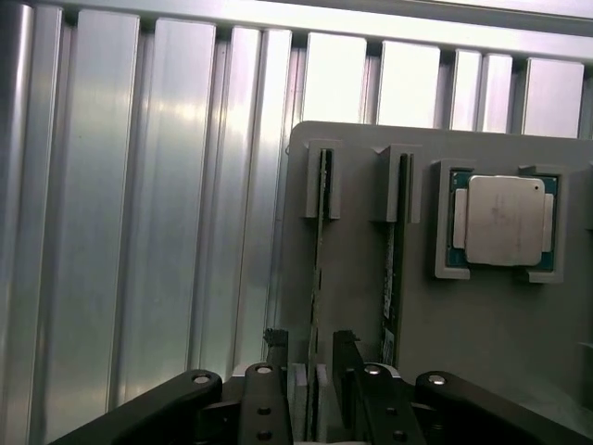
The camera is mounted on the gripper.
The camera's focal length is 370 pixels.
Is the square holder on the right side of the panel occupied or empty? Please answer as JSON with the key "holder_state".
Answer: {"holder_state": "occupied"}
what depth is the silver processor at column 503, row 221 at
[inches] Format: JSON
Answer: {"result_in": 6.8}
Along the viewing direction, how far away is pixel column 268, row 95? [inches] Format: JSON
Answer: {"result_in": 7.5}
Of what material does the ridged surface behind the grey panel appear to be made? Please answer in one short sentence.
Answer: The ridged surface appears to be made of metal.
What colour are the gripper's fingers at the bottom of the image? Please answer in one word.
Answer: Black
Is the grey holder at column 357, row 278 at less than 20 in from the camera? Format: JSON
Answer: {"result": true}
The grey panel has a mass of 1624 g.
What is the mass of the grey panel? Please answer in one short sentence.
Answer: The grey panel has a mass of 1624 g.
